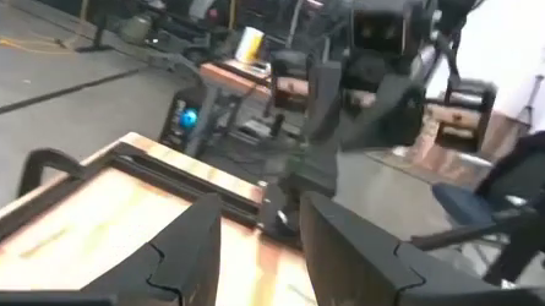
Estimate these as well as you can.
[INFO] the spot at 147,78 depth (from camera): 422 centimeters
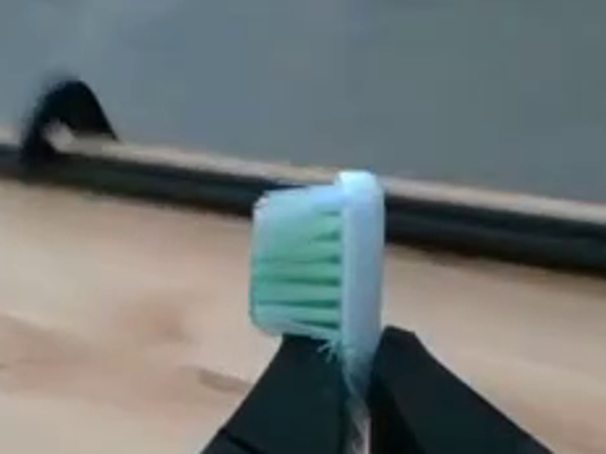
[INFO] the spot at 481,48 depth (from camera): 187 centimeters
